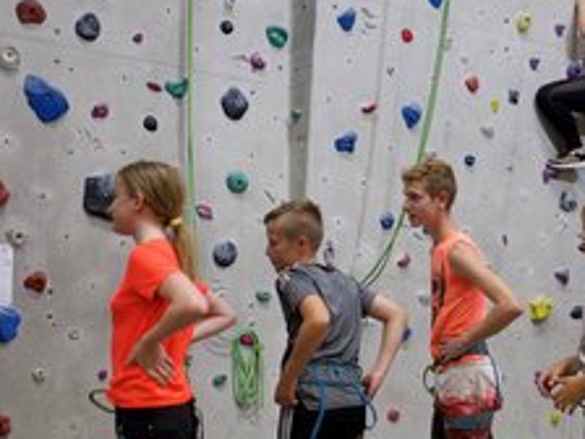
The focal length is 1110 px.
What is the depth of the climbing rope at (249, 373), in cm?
402.7
